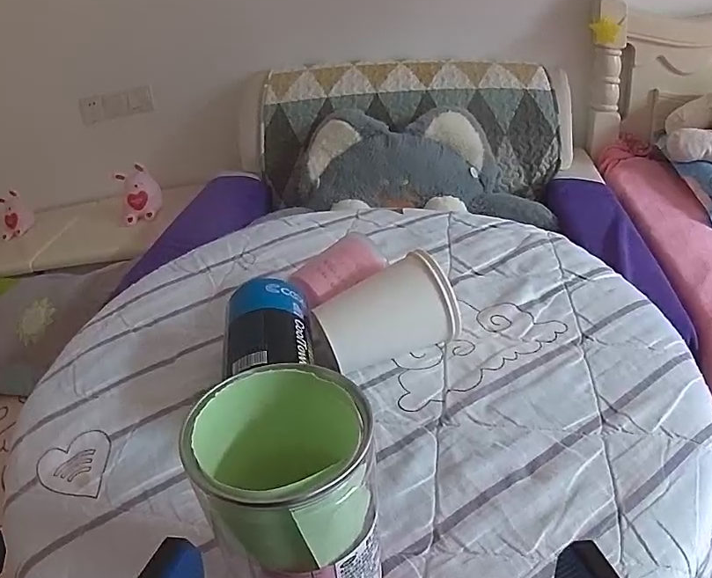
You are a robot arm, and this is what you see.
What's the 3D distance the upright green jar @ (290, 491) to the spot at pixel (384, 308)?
23.5 centimeters.

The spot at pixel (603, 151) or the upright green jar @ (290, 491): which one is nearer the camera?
The upright green jar @ (290, 491).

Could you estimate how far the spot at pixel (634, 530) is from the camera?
25.3 centimeters.

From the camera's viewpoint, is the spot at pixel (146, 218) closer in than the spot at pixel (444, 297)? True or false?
False.

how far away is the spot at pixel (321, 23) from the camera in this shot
127.5 centimeters.

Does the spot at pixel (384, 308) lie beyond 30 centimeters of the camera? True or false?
True.

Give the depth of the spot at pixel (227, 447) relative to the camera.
19.3 centimeters.

